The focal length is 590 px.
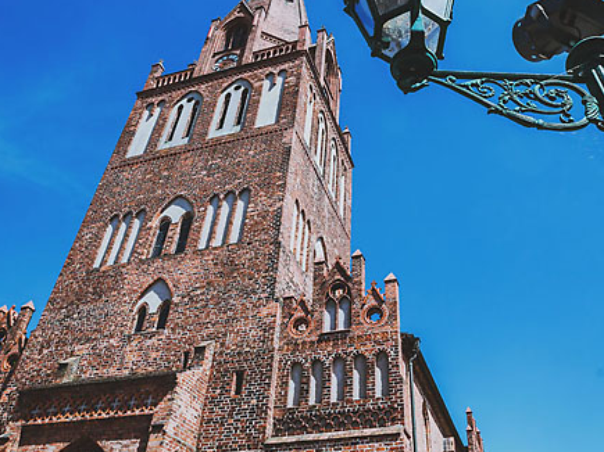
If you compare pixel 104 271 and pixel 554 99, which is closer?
pixel 554 99

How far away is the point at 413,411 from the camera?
12.8 metres

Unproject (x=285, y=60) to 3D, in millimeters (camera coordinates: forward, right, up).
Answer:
(21161, -569, 5959)

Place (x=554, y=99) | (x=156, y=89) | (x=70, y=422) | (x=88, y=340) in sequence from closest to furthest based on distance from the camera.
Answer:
(x=554, y=99), (x=70, y=422), (x=88, y=340), (x=156, y=89)

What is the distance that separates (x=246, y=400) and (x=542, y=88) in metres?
10.7

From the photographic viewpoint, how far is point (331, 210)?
2069cm

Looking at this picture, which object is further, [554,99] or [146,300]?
[146,300]

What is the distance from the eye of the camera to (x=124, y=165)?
66.1ft

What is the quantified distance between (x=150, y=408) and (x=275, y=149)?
8368mm

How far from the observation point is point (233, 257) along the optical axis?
51.1ft

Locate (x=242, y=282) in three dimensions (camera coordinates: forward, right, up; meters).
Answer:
(14.95, -1.45, -1.38)

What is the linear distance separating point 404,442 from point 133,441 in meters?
5.34

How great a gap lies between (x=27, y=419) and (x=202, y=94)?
1236cm

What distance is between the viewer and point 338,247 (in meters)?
20.5

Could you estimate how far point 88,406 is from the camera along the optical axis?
515 inches

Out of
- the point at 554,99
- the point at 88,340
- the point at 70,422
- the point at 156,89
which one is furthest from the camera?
the point at 156,89

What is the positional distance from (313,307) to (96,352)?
214 inches

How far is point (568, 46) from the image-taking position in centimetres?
393

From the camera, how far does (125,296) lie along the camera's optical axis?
1613 cm

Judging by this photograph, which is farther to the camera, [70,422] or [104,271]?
[104,271]

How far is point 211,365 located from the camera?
13.8 m

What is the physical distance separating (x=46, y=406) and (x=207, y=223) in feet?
19.6

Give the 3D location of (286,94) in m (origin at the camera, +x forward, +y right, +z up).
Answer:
(19.76, -0.48, 4.40)
